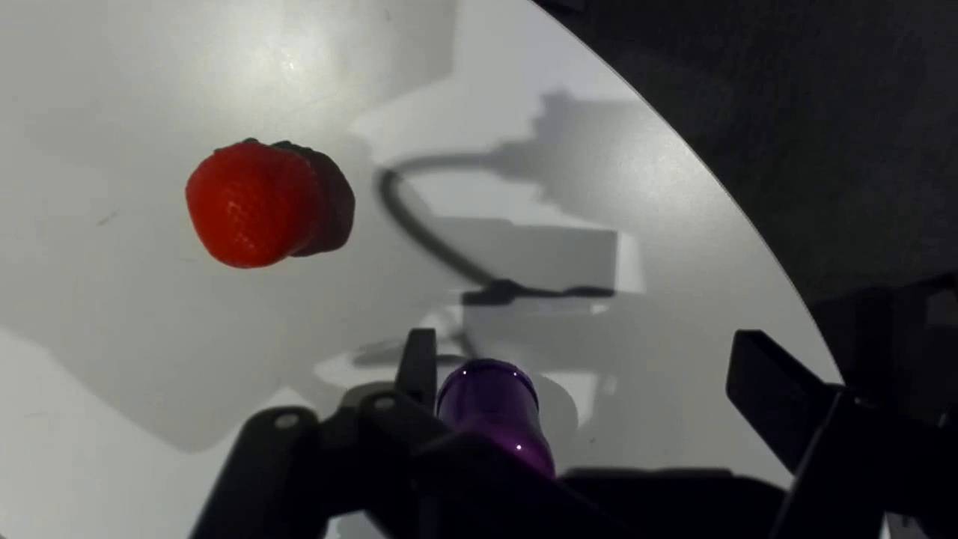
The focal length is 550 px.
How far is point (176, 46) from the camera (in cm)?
20.7
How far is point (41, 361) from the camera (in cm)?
24.0
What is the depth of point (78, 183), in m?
0.219
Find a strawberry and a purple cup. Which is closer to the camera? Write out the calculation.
Strawberry: pixel (271, 201), depth ≈ 18.3 cm
Purple cup: pixel (487, 403), depth ≈ 21.5 cm
Depths: 18.3 < 21.5
Closer to the camera: strawberry
